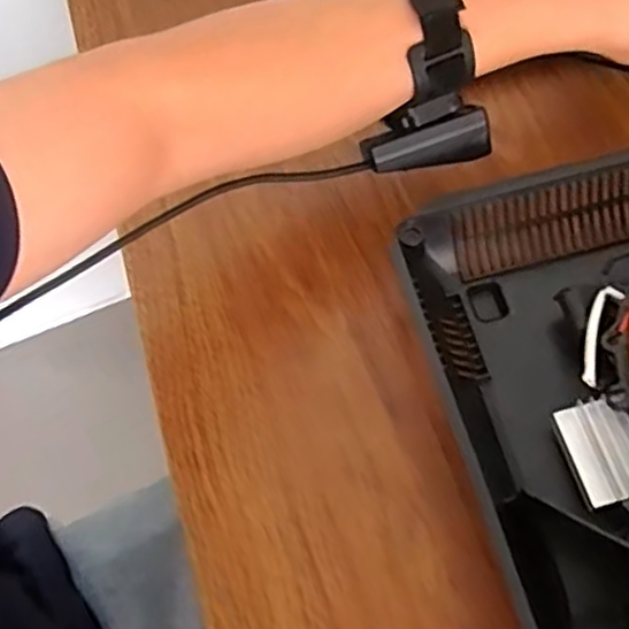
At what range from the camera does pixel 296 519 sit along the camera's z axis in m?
0.39

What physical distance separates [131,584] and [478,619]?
23.3 centimetres

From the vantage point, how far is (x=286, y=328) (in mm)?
436

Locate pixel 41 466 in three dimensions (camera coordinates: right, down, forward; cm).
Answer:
(-43.2, 23.5, 126.5)

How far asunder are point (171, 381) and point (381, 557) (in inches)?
5.75

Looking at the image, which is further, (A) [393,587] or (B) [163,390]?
(B) [163,390]

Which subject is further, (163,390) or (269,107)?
(163,390)

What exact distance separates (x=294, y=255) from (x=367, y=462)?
0.424 ft

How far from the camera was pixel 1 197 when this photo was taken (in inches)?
10.95

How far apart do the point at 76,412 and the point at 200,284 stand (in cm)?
90.2

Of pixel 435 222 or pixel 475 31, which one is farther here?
pixel 435 222

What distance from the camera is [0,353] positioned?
1291 millimetres

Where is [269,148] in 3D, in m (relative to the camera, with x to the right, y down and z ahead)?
(-0.023, -0.083, 0.375)

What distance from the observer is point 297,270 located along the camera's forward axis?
0.45 m

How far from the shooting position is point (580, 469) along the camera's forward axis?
0.36 metres

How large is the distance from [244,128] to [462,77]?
116 millimetres

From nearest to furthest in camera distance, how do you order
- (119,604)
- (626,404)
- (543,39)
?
(626,404) → (543,39) → (119,604)

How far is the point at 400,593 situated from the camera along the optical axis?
37.3cm

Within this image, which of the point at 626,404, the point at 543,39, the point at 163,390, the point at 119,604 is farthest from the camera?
the point at 119,604

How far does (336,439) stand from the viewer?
0.41m

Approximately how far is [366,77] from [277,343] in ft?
0.51

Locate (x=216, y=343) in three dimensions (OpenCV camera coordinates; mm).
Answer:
(-55, 15, 439)

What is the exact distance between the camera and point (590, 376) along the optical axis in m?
0.35
